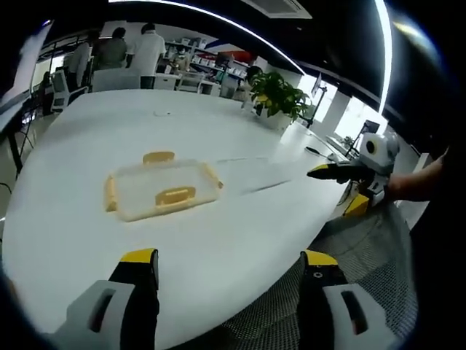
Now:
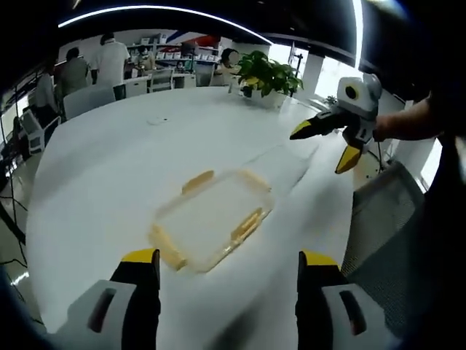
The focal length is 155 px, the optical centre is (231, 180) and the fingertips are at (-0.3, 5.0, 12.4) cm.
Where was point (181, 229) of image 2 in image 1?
[127, 186]
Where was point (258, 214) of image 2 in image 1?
[190, 193]
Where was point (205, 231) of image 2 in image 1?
[144, 194]
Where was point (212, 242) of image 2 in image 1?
[144, 203]
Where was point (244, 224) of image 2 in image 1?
[168, 192]
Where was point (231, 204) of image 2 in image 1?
[177, 183]
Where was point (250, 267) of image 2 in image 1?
[162, 233]
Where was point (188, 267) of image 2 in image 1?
[116, 213]
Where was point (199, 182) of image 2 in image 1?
[160, 159]
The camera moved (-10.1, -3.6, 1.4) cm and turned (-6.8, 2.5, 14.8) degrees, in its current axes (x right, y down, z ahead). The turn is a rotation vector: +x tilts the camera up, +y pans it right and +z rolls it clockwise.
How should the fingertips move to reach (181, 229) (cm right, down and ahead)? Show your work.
Same point in image 1: (127, 186)
Lens distortion: too large to triangulate
Depth by eye ≈ 18.9 cm
Right of the camera ≈ -6.6 cm
Down from the camera ≈ 6.6 cm
From the fingertips = (right, down, depth) − fingertips = (-6.6, 6.6, 18.9) − (-0.3, 5.0, 12.4) = (-6.3, 1.6, 6.5) cm
If I closed now, would that point be between the fingertips? no
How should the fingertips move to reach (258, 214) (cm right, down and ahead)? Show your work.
Same point in image 1: (190, 193)
Lens distortion: small
With the camera's turn undone = (190, 193) rotated by (6.8, -2.5, -14.8) degrees = (185, 186)
Parallax in x = 185 − 258 = -73 px
Pixels from centre = 185 − 231 = -46 px
Depth = (focal length × move right − pixels from centre × move ahead) / parallax = (155 × (-10.1) − (-46) × 1.4) / (-73) = (-1565.5 − (-64.4)) / (-73) = -1501.1 / (-73) = 20.6 cm
Right of the camera ≈ 3.8 cm
Down from the camera ≈ 4.8 cm
From the fingertips = (right, down, depth) − fingertips = (3.8, 4.8, 20.6) − (-0.3, 5.0, 12.4) = (4.1, -0.2, 8.2) cm
If I closed now, would that point be between the fingertips? no
